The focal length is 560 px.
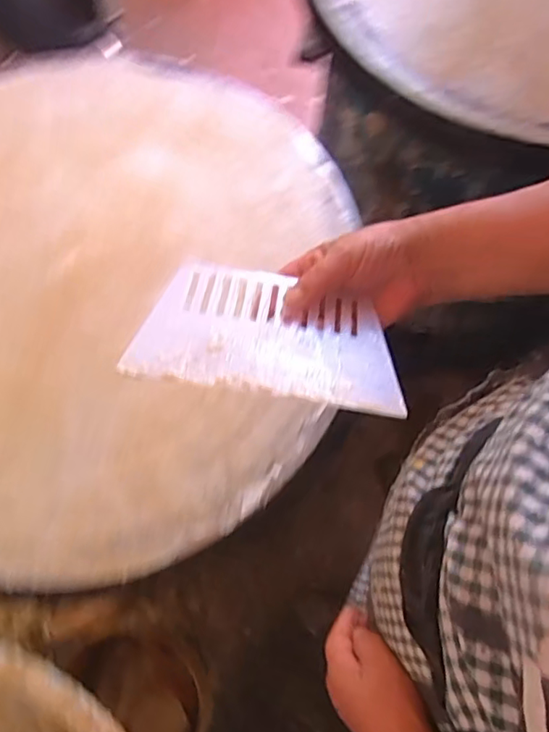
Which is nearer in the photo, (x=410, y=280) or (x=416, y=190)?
(x=410, y=280)

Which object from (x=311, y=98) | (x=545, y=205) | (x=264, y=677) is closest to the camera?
(x=545, y=205)

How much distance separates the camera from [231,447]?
53.2 cm

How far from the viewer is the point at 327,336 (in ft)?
1.302

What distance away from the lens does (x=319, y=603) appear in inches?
44.66

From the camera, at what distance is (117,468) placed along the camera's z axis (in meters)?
0.524

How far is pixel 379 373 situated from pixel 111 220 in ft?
1.275

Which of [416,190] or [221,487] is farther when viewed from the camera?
[416,190]

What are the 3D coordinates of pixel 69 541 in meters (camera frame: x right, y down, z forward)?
(-0.195, 0.169, 0.493)

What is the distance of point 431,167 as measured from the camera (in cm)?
82.6

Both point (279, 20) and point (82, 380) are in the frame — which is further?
point (279, 20)

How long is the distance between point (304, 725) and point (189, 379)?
3.337 feet

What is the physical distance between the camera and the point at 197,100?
71.4 centimetres

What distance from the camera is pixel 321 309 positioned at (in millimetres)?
423

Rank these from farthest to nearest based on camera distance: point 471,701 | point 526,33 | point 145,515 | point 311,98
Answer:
point 311,98
point 526,33
point 145,515
point 471,701

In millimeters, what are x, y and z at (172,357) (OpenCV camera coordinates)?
(-69, -3, 367)

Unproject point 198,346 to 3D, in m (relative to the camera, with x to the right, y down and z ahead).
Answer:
(-0.052, -0.010, 0.375)

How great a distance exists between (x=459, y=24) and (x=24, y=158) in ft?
1.752

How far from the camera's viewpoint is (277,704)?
3.479ft

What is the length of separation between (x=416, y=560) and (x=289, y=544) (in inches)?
35.06

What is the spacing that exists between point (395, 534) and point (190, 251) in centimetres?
37.9

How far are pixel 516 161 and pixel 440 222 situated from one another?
0.366m

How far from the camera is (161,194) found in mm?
652
